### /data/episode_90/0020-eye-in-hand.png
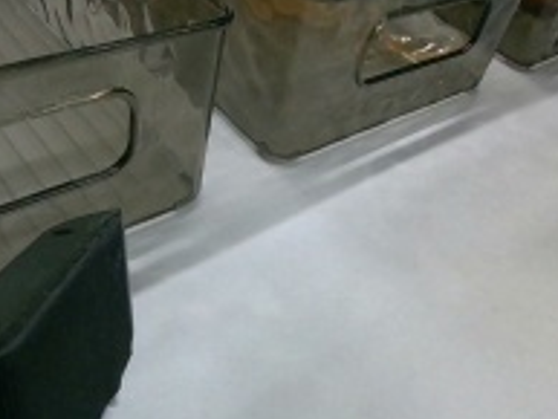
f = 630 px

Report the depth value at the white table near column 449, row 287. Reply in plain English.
23.1 centimeters from the camera.
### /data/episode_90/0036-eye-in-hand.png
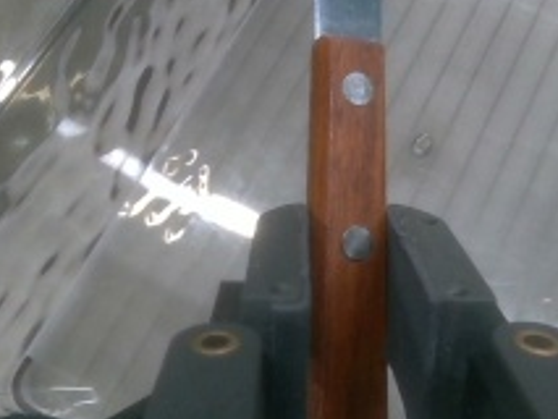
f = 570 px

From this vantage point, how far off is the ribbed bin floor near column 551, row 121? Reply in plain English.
The camera is 18.8 centimeters from the ribbed bin floor near column 551, row 121.
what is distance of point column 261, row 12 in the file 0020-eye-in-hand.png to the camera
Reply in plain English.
It's roughly 22.7 centimeters from the lens.
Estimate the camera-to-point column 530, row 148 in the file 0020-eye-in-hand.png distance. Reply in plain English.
30.7 centimeters or so.
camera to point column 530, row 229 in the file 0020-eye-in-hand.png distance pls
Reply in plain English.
It's 26.3 centimeters away.
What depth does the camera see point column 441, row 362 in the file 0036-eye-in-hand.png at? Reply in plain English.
Around 7.1 centimeters.
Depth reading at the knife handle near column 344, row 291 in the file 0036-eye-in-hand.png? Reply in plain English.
The camera is 9.2 centimeters from the knife handle near column 344, row 291 in the file 0036-eye-in-hand.png.
